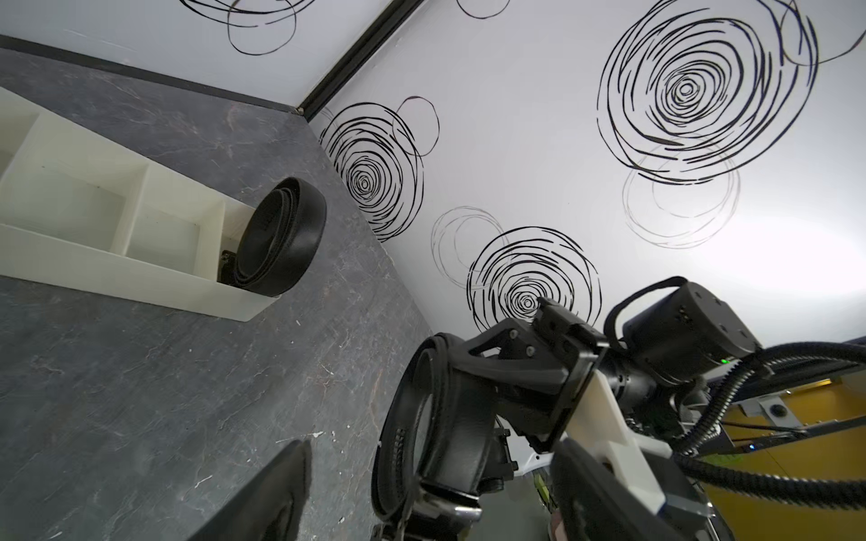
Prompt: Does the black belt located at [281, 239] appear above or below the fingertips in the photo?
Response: above

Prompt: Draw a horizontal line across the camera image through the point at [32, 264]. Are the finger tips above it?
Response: no

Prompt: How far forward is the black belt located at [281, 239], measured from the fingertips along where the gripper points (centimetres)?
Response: 24.1

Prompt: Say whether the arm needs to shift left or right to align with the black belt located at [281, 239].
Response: left

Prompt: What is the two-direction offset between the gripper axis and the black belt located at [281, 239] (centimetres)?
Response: left 15.9, down 2.8

